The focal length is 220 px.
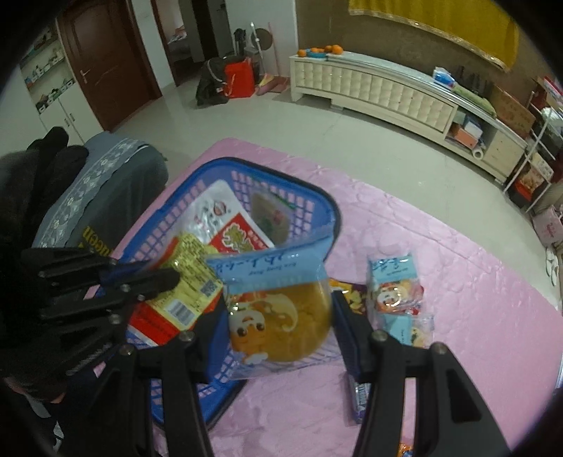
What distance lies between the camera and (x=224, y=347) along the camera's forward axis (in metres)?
0.08

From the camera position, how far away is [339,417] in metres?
0.19

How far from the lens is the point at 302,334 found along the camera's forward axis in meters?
0.09

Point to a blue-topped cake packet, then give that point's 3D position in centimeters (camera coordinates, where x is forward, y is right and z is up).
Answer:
(278,309), at (9.2, -0.2, -3.1)

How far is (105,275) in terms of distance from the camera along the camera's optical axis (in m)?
0.11

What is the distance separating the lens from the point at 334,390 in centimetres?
21.2

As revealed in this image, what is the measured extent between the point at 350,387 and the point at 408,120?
1.46 m

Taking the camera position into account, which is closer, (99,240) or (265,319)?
(265,319)

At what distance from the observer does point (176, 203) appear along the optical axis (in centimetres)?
22.1

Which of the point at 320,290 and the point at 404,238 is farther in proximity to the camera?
the point at 404,238

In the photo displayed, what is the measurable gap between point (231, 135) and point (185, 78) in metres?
2.13

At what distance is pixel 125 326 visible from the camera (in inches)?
3.11

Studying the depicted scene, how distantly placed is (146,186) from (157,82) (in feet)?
7.63

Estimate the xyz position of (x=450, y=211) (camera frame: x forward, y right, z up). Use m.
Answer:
(0.834, 0.848, 0.142)

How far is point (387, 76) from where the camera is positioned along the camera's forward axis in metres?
0.89

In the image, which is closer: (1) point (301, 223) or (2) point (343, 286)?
(1) point (301, 223)

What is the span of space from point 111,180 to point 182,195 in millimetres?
493

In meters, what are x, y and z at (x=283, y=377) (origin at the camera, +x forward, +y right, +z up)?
(0.226, 0.002, -0.170)
